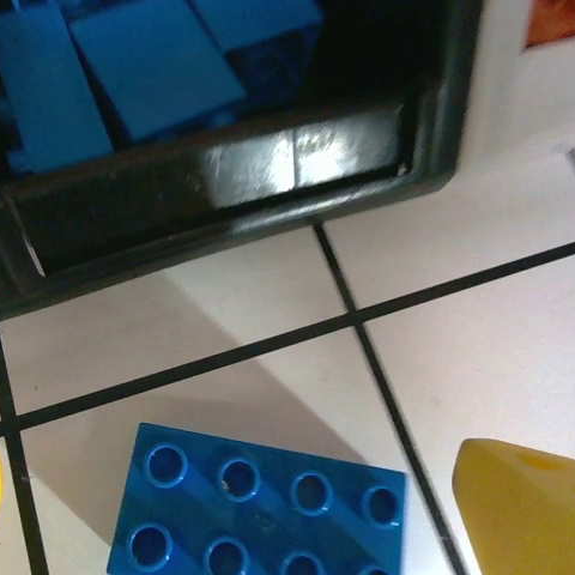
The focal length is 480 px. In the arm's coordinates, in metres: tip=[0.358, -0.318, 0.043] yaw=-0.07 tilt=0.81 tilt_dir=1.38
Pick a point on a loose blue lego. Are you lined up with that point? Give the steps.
Loose blue lego: at (258, 504)
Where the gripper would land if it went straight down: (219, 462)
Offset right in the picture ≈ 0.009 m
Offset up in the picture ≈ -0.008 m
Picture right, in the arm's axes = (cos(yaw), sin(yaw)) = (cos(-0.07), sin(-0.07)) = (0.998, -0.070)
Picture up, in the arm's axes = (-sin(yaw), cos(yaw)) = (0.070, 0.998)
Move = offset right × picture right + offset up × picture up = 0.009 × (0.998, -0.070) + (-0.008) × (0.070, 0.998) = (0.008, -0.009) m
Target = tip + move = (0.358, -0.318) + (0.008, -0.009) = (0.366, -0.327) m
Length of the move = √(0.008² + (-0.009)²) = 0.012 m
Lined up (within 0.02 m)? 0.012 < 0.02, so yes
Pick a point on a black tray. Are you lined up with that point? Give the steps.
Black tray: at (199, 180)
Where the gripper would land if it went straight down: (219, 462)
Offset right in the picture ≈ -0.007 m
Offset up in the picture ≈ 0.059 m
Picture right, in the arm's axes = (cos(yaw), sin(yaw)) = (cos(-0.07), sin(-0.07)) = (0.998, -0.070)
Picture up, in the arm's axes = (-sin(yaw), cos(yaw)) = (0.070, 0.998)
Move = offset right × picture right + offset up × picture up = -0.007 × (0.998, -0.070) + 0.059 × (0.070, 0.998) = (-0.003, 0.059) m
Target = tip + move = (0.358, -0.318) + (-0.003, 0.059) = (0.355, -0.259) m
Length of the move = √((-0.003)² + 0.059²) = 0.059 m
Lined up (within 0.02 m)? 0.059 ≥ 0.02, so no
